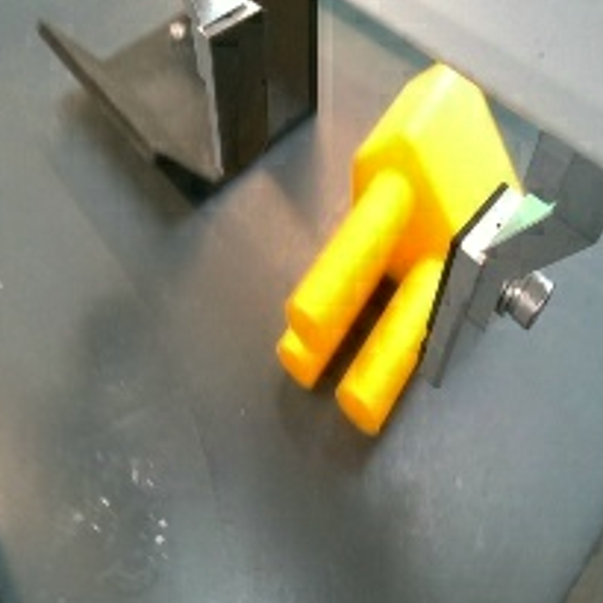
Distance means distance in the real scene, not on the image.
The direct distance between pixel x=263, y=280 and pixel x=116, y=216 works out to 3 in.
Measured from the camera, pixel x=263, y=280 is 9 in away.
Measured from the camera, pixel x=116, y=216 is 10 in away.
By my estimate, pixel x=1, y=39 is 13 in from the camera.
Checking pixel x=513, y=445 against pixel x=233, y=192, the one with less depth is pixel x=513, y=445.
